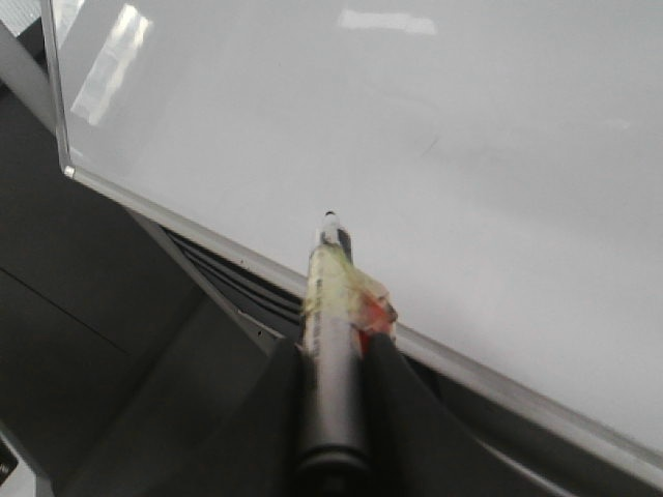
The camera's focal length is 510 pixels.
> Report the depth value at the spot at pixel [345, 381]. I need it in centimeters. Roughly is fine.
10 centimeters from the camera.
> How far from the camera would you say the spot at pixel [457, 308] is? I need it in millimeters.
Roughly 323 millimeters from the viewpoint.
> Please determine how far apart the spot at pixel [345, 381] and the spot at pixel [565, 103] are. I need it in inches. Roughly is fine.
Around 8 inches.
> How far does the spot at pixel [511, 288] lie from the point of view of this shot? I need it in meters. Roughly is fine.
0.30 meters or so.
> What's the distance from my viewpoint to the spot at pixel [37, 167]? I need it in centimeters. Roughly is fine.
Close to 98 centimeters.
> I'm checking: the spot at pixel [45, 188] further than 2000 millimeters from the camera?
No.
